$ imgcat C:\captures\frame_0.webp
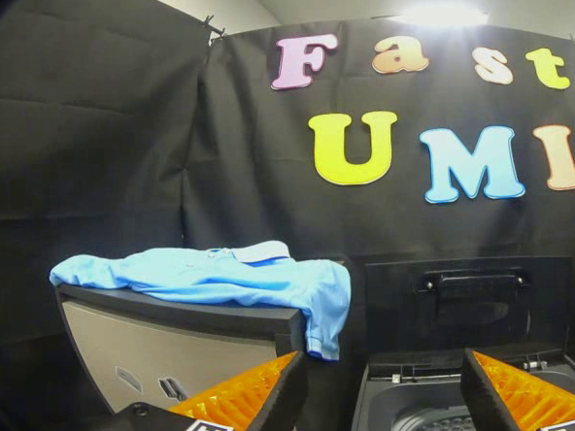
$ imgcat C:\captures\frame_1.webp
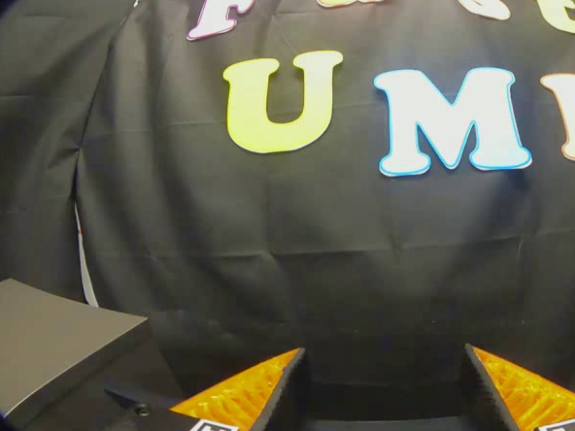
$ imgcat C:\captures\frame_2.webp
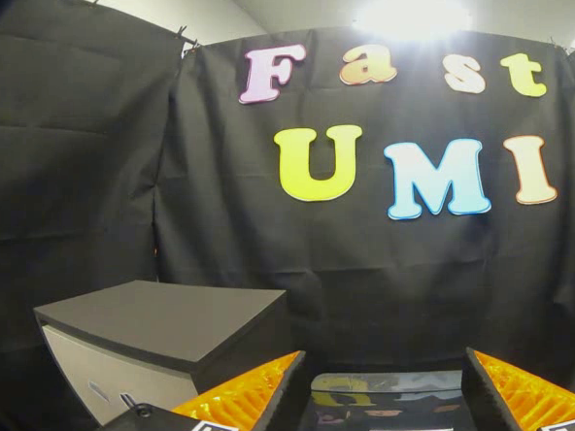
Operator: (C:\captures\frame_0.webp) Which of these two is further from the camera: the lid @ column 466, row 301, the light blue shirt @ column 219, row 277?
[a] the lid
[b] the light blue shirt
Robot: [a] the lid
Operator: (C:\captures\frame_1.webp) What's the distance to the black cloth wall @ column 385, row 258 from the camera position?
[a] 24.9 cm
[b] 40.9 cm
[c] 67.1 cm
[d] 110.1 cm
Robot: [c] 67.1 cm
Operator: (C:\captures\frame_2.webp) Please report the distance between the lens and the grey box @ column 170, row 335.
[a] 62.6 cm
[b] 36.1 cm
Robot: [b] 36.1 cm
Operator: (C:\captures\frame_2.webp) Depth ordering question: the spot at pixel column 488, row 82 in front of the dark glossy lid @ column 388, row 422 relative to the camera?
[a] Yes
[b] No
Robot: [b] No
